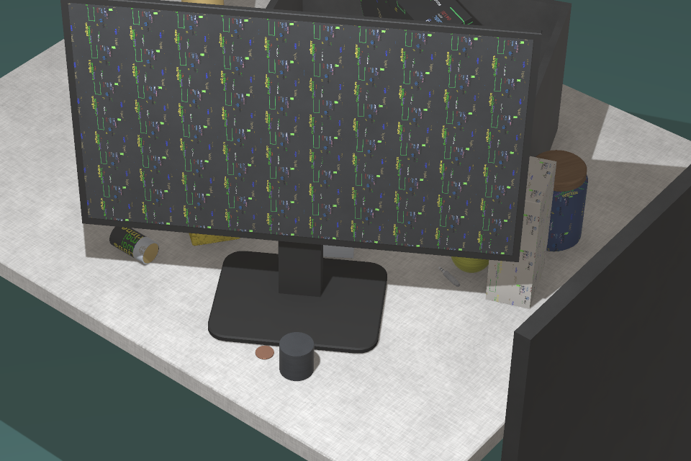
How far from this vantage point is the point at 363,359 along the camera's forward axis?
93.27 inches

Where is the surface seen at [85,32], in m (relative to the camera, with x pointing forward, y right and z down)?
(2.201, -0.306, -0.233)

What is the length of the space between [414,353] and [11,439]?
989 mm

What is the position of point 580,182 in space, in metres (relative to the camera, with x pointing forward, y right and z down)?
(2.468, 0.310, -0.063)

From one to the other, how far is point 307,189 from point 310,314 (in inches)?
7.46

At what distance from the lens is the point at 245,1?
2989mm

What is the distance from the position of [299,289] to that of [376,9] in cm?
40.1

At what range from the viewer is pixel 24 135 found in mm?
2713

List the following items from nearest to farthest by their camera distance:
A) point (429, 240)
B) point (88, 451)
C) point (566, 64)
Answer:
point (429, 240), point (88, 451), point (566, 64)

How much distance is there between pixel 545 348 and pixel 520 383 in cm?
4.5

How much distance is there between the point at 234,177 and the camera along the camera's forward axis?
2317 mm

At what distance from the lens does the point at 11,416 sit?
3.147 metres

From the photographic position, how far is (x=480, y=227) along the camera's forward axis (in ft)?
7.618

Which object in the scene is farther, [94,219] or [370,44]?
[94,219]

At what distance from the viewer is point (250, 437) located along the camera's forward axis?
3.119 m

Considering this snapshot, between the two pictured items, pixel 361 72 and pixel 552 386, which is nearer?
pixel 552 386

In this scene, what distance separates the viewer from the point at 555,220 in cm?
249.1

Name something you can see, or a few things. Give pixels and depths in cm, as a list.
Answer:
- cylinder (296, 356): 231.0 cm
- monitor (301, 147): 227.4 cm
